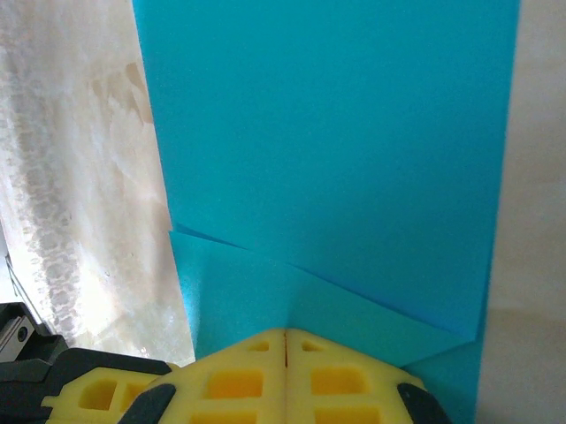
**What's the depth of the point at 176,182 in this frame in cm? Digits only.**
12

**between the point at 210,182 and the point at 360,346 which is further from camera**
point at 210,182

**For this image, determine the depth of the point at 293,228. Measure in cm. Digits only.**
8

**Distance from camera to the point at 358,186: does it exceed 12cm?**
No

